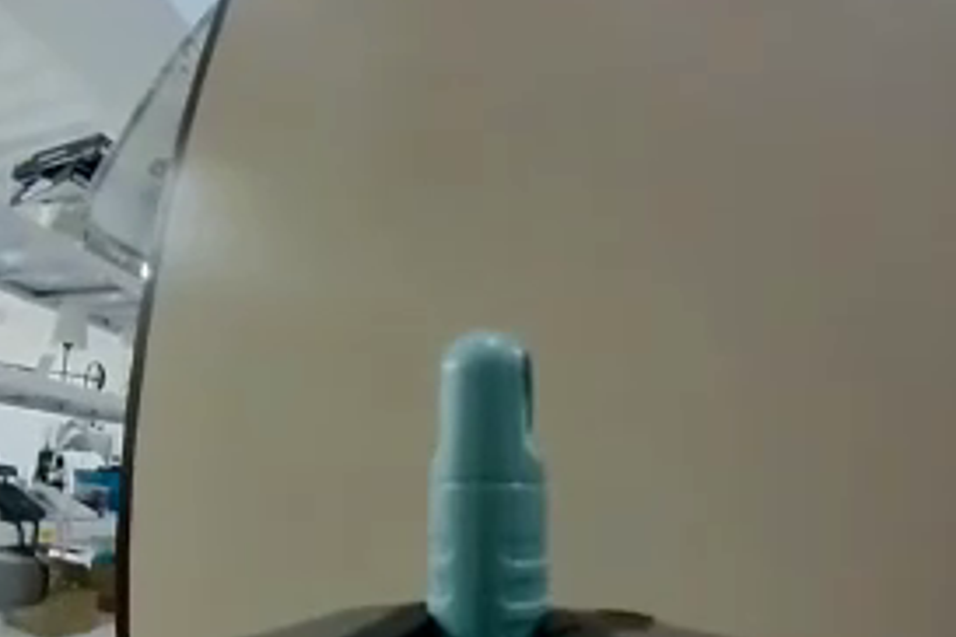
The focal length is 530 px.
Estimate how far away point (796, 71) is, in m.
0.296
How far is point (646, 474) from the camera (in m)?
0.259
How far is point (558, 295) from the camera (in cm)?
29.1
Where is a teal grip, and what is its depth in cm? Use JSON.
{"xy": [488, 481], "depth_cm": 9.2}
